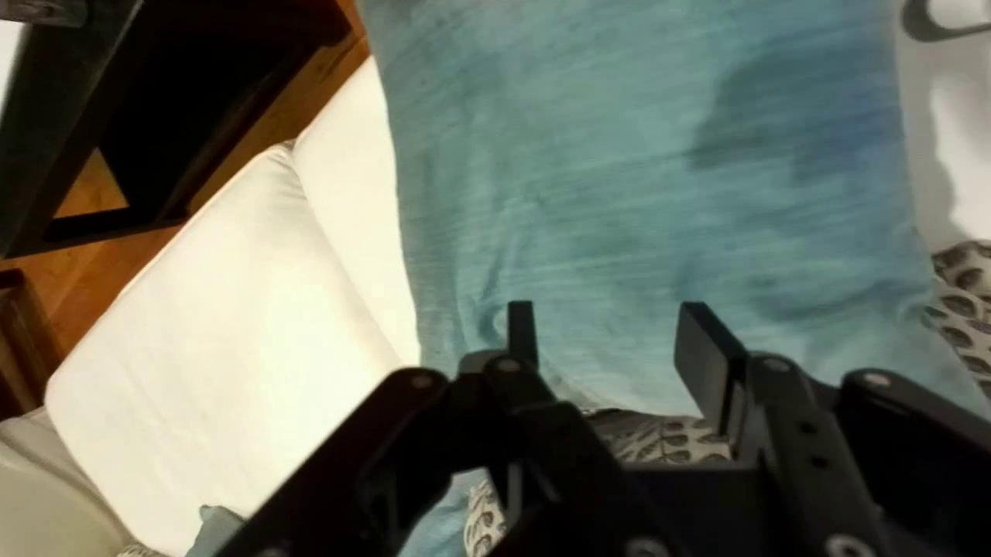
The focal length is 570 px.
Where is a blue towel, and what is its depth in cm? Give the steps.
Pixel: (618, 193)
Endpoints: (399, 209), (913, 209)
Size in pixels = 913 − 399 = 514 px
Physical size ≈ 29.6 cm
Depth = focal length × physical size / size in pixels = 570 × 29.6 / 514 = 32.8 cm
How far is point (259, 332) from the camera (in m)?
0.72
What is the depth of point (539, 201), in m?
0.32
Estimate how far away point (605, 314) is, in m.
0.33
